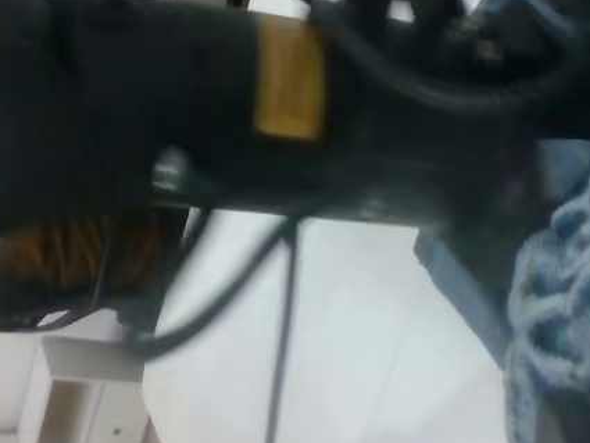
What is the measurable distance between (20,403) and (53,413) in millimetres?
324

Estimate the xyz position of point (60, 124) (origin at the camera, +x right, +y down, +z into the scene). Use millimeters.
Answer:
(-61, -25, 221)

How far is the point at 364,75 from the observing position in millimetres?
249

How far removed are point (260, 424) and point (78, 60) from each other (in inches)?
16.68

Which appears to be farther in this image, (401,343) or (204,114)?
(401,343)

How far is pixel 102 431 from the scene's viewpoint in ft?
10.35

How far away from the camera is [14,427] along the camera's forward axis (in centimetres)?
335.4

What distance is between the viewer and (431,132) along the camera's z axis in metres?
0.26

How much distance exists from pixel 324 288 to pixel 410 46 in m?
0.32

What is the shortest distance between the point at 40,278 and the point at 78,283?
0.278 feet

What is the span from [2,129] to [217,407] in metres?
0.49

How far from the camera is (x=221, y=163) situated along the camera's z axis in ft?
0.81

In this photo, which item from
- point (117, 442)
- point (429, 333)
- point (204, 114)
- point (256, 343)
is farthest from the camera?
point (117, 442)

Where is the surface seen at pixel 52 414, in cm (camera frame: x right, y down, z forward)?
(-87.3, 69.6, 307.8)

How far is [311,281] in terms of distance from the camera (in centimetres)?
57.2

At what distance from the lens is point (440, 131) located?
260mm

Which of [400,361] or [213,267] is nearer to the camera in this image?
[400,361]

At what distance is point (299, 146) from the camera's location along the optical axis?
0.820 feet

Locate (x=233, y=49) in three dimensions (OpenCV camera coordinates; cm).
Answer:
(-1.7, -4.9, 24.2)

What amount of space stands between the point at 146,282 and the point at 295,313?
1501 mm

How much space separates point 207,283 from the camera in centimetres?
73.7

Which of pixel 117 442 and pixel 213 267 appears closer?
pixel 213 267

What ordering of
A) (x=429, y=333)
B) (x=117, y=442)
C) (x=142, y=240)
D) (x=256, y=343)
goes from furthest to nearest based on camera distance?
(x=117, y=442), (x=142, y=240), (x=256, y=343), (x=429, y=333)
